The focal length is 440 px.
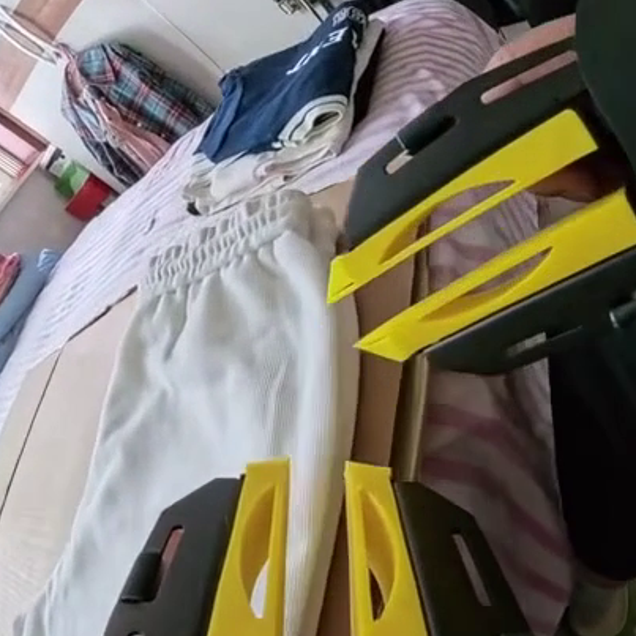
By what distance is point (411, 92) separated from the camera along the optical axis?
0.721 m

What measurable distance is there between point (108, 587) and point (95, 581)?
32mm

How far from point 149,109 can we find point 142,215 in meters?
1.338

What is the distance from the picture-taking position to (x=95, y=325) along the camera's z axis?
99.2 centimetres

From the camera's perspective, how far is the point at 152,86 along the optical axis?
7.523ft

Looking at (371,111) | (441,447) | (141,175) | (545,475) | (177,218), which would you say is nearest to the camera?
(441,447)

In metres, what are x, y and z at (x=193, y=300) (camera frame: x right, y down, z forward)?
(-0.140, -0.024, 0.504)

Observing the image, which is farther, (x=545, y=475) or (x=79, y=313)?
(x=79, y=313)

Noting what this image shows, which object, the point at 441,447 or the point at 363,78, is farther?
the point at 363,78

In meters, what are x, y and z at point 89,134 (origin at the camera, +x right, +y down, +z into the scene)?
(-1.373, -1.232, 2.568)

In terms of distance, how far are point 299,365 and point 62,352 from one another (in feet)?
3.283

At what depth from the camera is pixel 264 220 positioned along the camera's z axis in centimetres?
49.3

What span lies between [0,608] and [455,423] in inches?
34.04

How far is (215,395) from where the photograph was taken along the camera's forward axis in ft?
1.343

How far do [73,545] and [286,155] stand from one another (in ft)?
2.275

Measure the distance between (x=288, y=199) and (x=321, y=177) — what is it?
24.2 centimetres

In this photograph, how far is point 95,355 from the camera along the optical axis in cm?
86.0

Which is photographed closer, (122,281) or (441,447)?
(441,447)

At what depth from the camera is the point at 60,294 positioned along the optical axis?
1.780 meters

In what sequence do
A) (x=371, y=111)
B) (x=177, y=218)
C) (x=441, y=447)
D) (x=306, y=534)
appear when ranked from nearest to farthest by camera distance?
(x=306, y=534) < (x=441, y=447) < (x=371, y=111) < (x=177, y=218)

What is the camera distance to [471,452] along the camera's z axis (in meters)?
0.336

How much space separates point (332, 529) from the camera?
10.36 inches

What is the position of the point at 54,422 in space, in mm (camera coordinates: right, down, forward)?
(-565, 189, 840)
